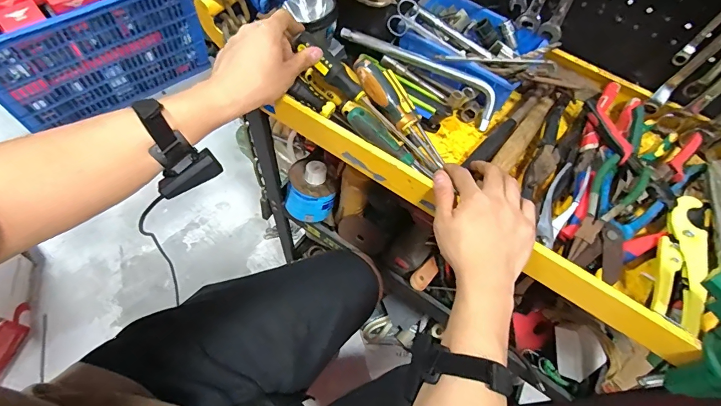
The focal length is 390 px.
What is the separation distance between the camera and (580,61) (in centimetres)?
59.8

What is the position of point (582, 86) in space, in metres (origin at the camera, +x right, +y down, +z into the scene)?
(0.352, -0.184, 0.620)

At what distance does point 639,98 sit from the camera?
58.5cm

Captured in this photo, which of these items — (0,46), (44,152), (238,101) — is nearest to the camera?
(44,152)

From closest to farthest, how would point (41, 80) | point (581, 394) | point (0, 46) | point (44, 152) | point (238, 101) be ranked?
1. point (44, 152)
2. point (238, 101)
3. point (581, 394)
4. point (0, 46)
5. point (41, 80)

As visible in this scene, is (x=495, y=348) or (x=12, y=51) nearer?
(x=495, y=348)

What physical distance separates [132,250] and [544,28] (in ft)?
4.012

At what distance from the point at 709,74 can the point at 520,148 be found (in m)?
0.250

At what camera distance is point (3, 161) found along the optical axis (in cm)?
32.2

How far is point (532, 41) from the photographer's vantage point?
605 mm

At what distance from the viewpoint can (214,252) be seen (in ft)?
4.118

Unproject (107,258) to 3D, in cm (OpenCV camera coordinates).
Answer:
(-76.6, 16.8, 118.7)

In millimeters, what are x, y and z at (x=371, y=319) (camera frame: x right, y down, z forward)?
(29, 302, 1015)

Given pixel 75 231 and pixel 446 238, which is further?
pixel 75 231

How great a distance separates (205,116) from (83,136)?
10.9cm

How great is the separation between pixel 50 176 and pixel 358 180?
1.381 feet

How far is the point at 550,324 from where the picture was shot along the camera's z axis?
0.694 m

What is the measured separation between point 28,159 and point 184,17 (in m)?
1.250

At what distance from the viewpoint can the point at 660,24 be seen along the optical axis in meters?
0.518

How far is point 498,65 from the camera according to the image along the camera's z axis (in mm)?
558

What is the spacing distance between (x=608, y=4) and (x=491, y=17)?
0.156 meters

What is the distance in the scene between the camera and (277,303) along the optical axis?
0.542 meters

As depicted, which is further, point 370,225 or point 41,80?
point 41,80
